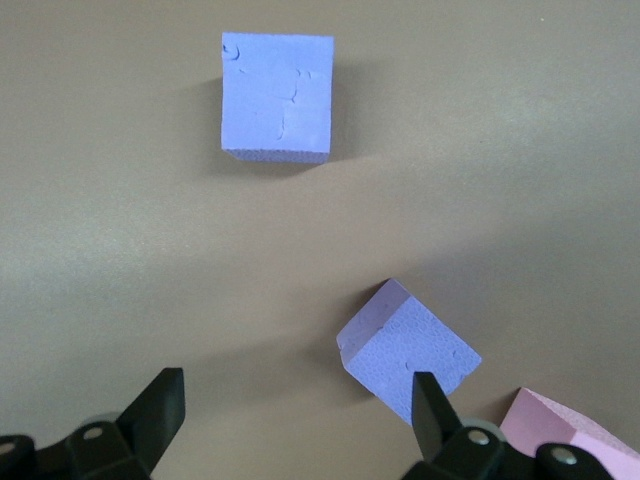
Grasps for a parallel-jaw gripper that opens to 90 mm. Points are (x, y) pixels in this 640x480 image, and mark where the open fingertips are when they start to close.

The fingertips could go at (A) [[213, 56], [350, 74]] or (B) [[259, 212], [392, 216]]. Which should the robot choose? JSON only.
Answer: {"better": "A", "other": "misses"}

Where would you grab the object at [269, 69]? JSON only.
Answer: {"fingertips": [[214, 105], [345, 108]]}

